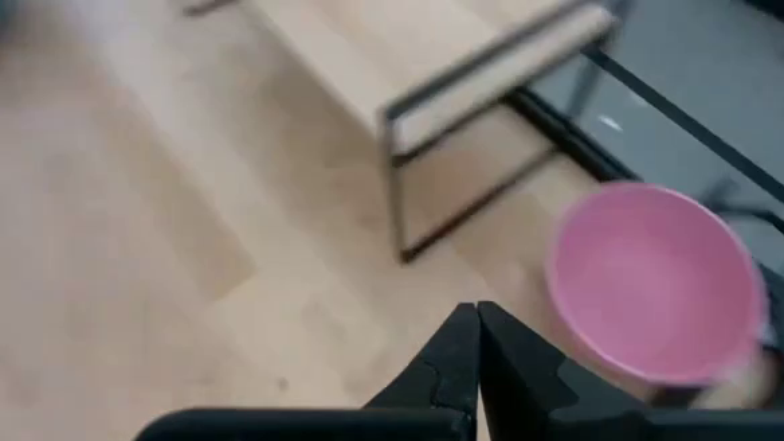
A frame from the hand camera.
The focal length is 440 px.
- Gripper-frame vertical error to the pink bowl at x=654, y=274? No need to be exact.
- down by 0.10 m
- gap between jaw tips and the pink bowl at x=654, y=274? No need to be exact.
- approx. 0.31 m
